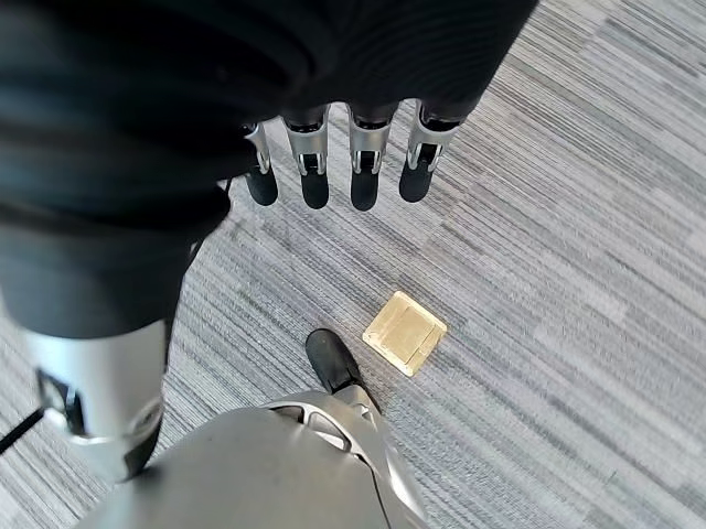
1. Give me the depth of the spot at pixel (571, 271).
The depth is 58.4 cm.
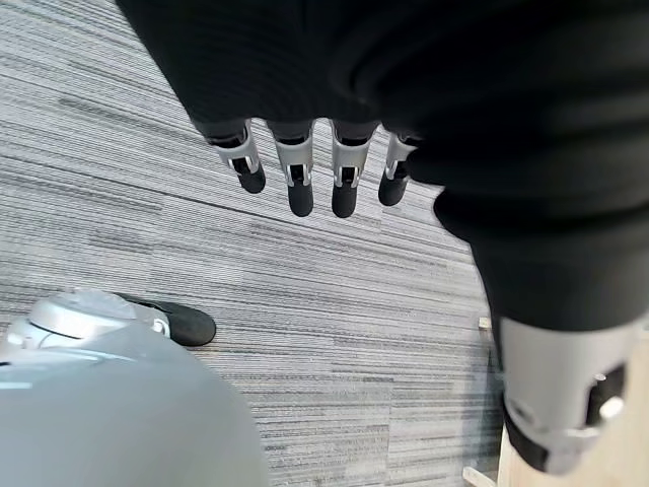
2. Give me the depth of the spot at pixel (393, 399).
The depth is 66.4 cm.
